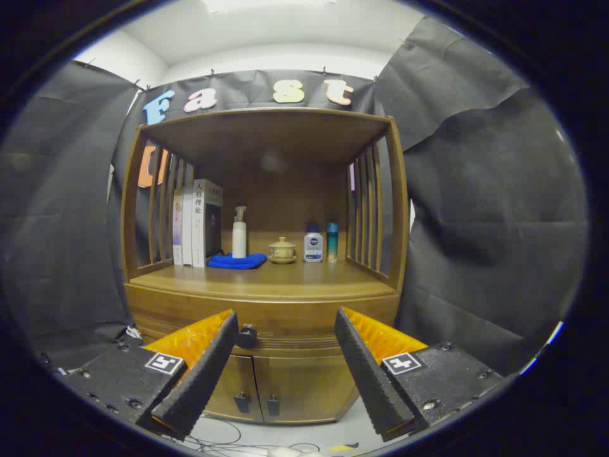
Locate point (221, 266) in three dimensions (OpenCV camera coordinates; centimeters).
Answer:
(-21.8, 11.4, 49.8)

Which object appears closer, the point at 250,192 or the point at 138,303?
the point at 138,303

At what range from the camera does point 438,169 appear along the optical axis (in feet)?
2.317

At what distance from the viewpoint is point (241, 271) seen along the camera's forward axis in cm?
47.6

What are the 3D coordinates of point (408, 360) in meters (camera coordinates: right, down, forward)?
(0.049, 0.067, 0.063)

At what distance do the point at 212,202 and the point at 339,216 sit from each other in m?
0.409

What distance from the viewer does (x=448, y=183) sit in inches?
25.82

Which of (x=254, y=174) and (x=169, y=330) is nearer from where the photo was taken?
(x=169, y=330)

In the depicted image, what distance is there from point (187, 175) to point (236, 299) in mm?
530

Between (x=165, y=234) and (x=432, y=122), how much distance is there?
1144 mm

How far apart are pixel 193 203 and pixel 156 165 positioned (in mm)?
160

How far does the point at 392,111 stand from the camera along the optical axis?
95.6cm

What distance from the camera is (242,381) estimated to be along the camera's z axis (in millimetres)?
288

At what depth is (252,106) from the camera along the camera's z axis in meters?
1.011

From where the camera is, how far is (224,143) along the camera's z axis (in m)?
0.457

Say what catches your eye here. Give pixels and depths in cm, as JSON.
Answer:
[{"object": "closed drawer", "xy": [283, 317], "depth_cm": 30.4}]

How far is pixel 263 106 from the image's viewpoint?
3.347ft
